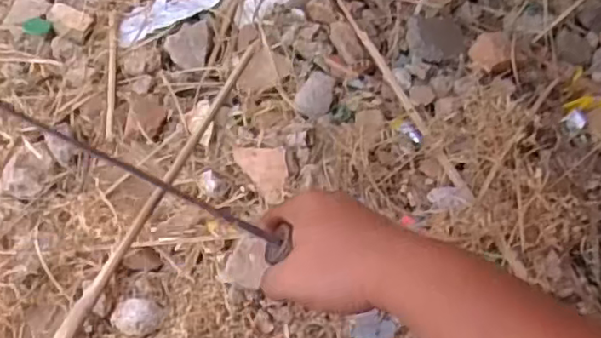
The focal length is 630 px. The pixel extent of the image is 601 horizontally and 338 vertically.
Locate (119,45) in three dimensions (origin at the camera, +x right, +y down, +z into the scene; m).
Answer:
(-0.292, -0.199, 1.005)

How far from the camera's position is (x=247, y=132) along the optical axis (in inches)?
35.70

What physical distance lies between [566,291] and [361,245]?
0.499 m

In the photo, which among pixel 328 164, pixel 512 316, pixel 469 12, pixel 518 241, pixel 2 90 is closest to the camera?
pixel 512 316

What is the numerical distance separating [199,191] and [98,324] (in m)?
0.215

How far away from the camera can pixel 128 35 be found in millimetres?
1022

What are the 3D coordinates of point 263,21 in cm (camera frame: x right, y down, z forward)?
(-6.1, -24.0, 102.1)

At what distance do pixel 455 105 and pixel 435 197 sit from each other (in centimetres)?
15.6

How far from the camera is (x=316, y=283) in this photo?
393 millimetres

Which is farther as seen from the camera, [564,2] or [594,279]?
[564,2]

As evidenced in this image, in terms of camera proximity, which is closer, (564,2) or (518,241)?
(518,241)

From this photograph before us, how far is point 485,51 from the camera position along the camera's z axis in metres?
0.978

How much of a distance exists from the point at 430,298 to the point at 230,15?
0.798 meters

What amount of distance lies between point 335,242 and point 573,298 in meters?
0.503

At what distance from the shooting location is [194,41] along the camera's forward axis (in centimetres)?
98.9

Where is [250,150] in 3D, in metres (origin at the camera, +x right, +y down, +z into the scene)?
(-0.070, -0.026, 0.880)

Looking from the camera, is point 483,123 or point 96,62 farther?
point 96,62

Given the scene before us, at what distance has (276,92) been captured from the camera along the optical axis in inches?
37.84

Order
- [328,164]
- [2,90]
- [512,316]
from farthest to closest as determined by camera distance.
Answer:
[2,90] > [328,164] > [512,316]

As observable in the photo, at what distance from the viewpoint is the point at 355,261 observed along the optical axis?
0.381m

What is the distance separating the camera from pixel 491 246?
31.05 inches

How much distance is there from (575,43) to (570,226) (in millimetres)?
393

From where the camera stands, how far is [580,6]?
3.578 feet
